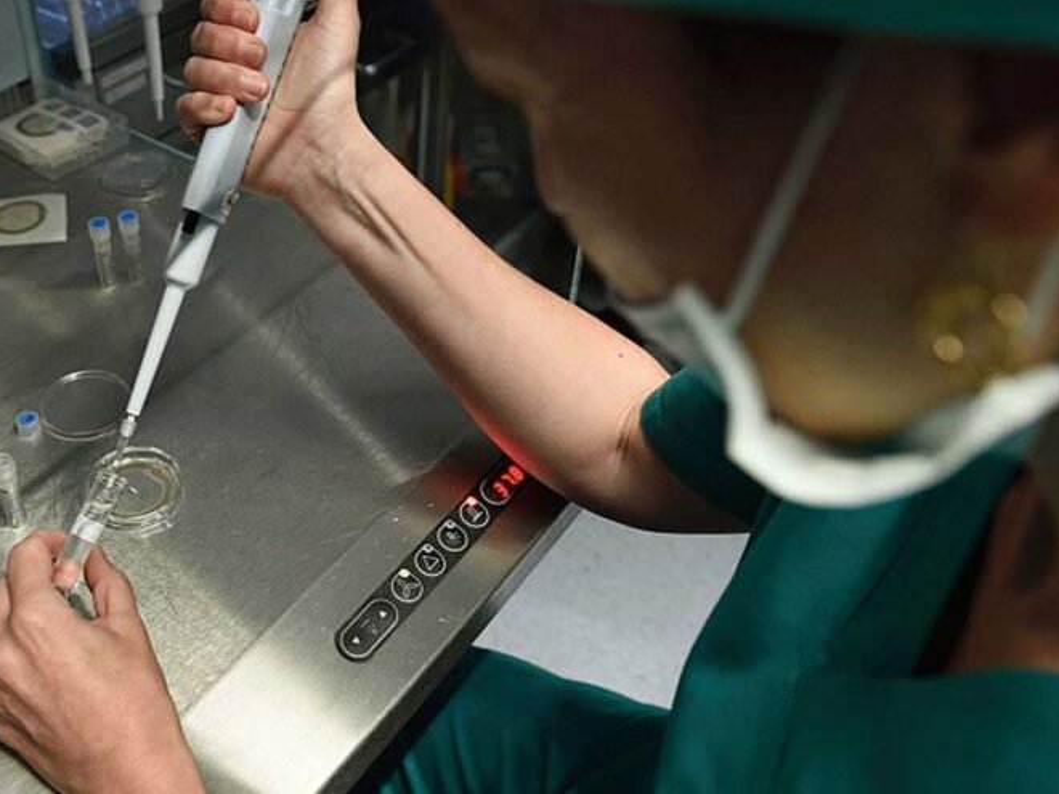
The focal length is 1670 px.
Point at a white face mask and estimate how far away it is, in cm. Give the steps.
Location: (801, 451)
Edge pixels: (687, 283), (982, 451)
Size in the image = sqrt((982 - 687)^2 + (451 - 283)^2) = 339 px
Actual size ≈ 10.9 cm
Depth = focal length * actual size / size in the image = 1670 * 10.9 / 339 = 53.7 cm
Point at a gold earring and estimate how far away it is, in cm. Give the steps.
Location: (977, 323)
Edge pixels: (966, 384), (989, 252)
Size in the image = sqrt((989 - 966)^2 + (384 - 252)^2) = 134 px
Actual size ≈ 4.0 cm
Depth = focal length * actual size / size in the image = 1670 * 4.0 / 134 = 49.9 cm
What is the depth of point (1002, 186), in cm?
48.2
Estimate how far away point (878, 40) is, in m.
0.466
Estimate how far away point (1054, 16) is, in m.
0.450
